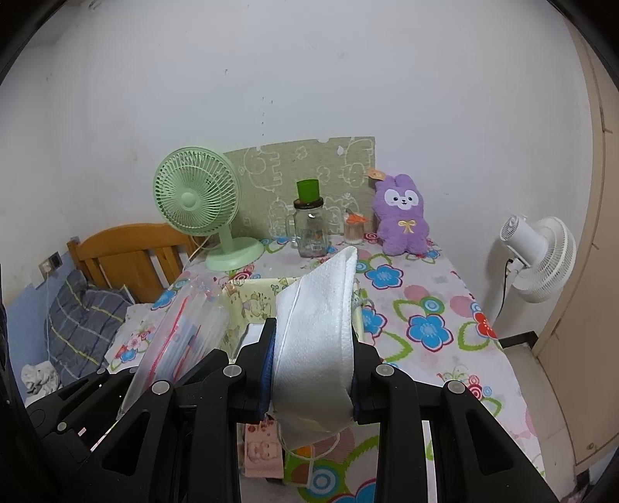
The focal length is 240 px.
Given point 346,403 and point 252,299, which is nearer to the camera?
point 346,403

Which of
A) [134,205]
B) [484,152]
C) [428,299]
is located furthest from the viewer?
[134,205]

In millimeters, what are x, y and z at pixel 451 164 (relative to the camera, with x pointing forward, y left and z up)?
(559, -420, 293)

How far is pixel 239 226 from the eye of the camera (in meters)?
0.727

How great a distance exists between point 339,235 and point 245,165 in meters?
0.342

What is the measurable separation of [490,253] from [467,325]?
0.540 meters

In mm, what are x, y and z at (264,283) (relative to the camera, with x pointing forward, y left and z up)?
(348, 65, -27)

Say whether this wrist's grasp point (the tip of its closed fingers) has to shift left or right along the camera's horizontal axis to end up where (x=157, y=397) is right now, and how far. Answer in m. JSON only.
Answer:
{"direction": "left", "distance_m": 0.050}

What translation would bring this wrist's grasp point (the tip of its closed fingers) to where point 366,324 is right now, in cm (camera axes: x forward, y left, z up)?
(25.0, -9.6, -6.1)

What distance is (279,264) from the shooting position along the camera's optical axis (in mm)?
586

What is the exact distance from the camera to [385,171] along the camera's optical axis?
1.971ft

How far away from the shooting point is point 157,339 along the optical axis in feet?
0.333

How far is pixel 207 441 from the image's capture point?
4.5cm

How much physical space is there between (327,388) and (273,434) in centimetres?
20.0

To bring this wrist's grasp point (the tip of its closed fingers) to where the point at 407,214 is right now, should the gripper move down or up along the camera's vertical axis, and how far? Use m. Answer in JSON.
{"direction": "up", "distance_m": 0.158}

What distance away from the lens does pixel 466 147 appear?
0.524 metres

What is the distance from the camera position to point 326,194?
65.2 cm

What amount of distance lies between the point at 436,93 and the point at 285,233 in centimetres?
62.9

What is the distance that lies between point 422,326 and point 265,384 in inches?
13.68

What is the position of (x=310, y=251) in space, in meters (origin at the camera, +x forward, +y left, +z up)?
(0.587, -0.005, 0.034)

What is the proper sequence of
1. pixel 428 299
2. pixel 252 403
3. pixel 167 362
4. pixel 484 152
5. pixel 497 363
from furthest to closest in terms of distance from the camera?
pixel 484 152 → pixel 428 299 → pixel 497 363 → pixel 167 362 → pixel 252 403

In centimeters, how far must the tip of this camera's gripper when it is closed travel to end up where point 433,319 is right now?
32.0

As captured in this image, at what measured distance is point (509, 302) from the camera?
2.607ft

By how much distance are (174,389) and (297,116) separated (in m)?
0.652

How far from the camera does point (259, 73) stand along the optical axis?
18.99 inches

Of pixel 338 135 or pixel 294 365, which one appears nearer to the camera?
pixel 294 365

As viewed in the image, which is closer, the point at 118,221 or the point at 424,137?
the point at 424,137
